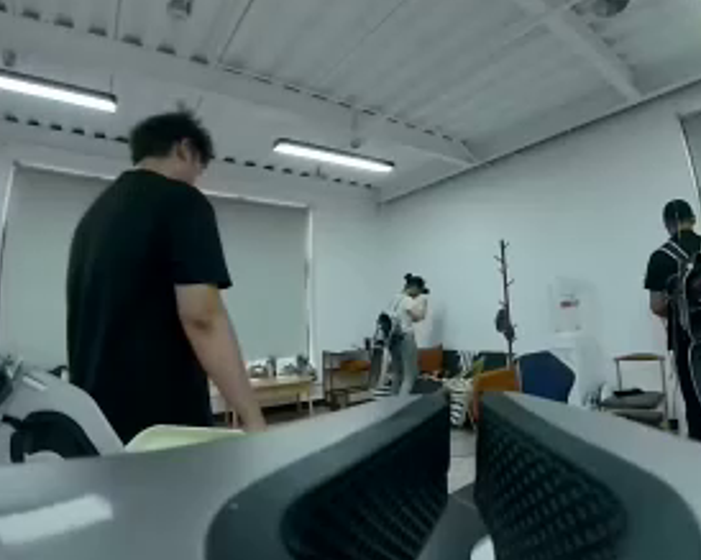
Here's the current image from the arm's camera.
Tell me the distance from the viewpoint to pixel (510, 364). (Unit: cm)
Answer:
360.8 cm
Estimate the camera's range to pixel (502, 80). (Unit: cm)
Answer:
276.5 cm
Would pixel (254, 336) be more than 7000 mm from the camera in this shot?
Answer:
no
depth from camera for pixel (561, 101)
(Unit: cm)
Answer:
300.7 cm
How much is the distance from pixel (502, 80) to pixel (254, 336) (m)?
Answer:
4.354 m
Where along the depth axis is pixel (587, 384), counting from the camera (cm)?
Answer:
310.6 cm
